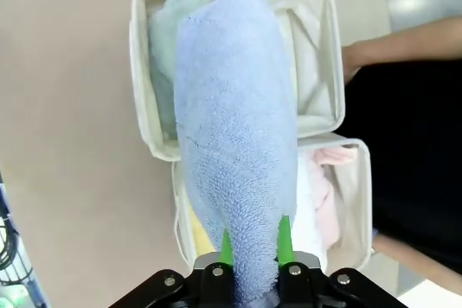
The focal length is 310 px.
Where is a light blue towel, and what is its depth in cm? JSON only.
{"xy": [235, 137], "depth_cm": 15.3}
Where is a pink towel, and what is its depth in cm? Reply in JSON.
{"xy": [330, 157], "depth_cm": 48.7}
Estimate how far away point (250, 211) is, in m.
0.14
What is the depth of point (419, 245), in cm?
48.5
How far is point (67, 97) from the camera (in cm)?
41.5
